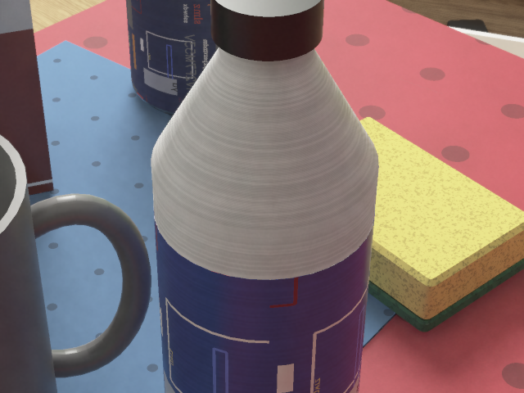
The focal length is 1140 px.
The z-distance from the camera to the mug seen at [24, 286] is 344 mm.
Judging by eye, the spot at pixel [360, 133] is 324 mm from the camera.
From the camera's viewpoint, the farther of the spot at pixel [21, 22] and the spot at pixel [343, 358] is the spot at pixel [21, 22].
